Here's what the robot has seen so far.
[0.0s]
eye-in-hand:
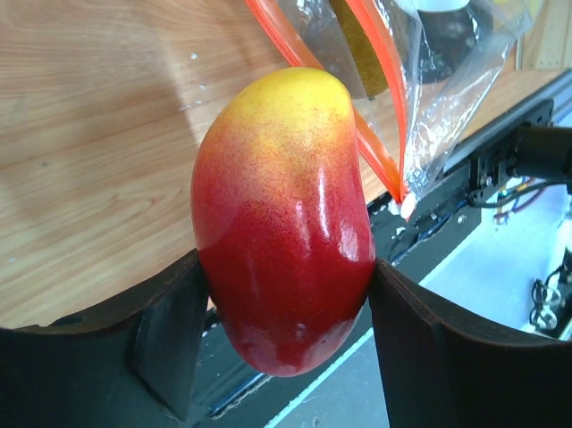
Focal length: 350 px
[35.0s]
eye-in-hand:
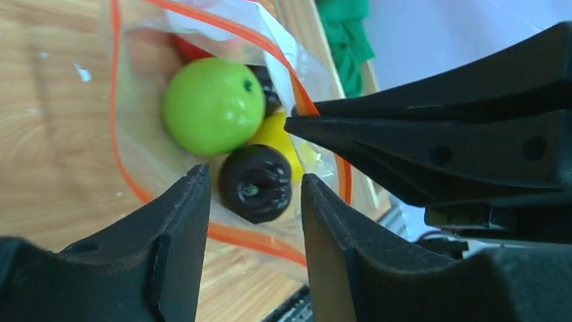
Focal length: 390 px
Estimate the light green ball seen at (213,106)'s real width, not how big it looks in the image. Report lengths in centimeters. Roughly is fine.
8 centimeters.
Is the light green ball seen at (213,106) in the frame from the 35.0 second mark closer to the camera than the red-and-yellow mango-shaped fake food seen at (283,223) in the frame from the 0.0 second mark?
No.
